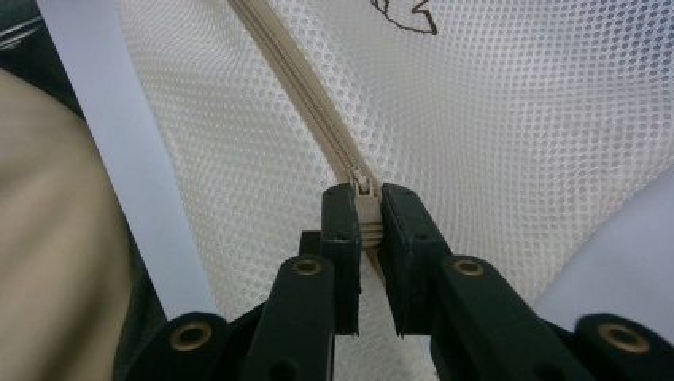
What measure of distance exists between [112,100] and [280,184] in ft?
0.51

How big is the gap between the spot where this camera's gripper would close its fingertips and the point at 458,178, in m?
0.05

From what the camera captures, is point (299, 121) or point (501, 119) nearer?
point (299, 121)

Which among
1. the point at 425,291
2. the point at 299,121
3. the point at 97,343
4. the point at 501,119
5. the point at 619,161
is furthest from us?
the point at 97,343

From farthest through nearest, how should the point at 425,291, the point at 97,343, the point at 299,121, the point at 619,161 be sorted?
1. the point at 97,343
2. the point at 619,161
3. the point at 299,121
4. the point at 425,291

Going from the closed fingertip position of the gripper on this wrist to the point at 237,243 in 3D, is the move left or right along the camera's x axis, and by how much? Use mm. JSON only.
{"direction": "left", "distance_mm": 41}

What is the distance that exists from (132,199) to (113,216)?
48mm

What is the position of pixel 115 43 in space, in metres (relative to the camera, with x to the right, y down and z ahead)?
(-0.135, -0.090, 0.210)

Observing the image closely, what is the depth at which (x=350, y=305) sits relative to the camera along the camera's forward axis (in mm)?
77

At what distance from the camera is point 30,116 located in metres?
0.23

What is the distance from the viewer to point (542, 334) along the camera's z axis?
5.1cm

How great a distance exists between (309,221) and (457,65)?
0.12 m

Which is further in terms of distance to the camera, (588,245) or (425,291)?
(588,245)

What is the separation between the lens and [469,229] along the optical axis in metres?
0.13

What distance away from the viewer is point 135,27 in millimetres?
163

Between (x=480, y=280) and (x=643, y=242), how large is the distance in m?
0.13

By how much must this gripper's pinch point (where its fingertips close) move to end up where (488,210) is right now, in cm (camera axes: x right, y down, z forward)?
(5.1, 0.1, 2.4)

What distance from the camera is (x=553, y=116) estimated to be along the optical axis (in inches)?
5.92

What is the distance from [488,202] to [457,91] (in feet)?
0.19

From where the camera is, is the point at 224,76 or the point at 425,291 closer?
the point at 425,291

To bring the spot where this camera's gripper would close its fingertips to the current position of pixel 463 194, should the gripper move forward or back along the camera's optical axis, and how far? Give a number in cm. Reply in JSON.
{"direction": "forward", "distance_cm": 2.0}

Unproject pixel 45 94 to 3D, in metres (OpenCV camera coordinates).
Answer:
(-0.214, -0.071, 0.253)

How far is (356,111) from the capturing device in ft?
0.34

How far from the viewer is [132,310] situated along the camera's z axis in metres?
0.20

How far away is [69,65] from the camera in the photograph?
0.21m

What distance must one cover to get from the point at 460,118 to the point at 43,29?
361 millimetres

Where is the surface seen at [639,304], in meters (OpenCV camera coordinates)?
(0.122, 0.046, 0.138)
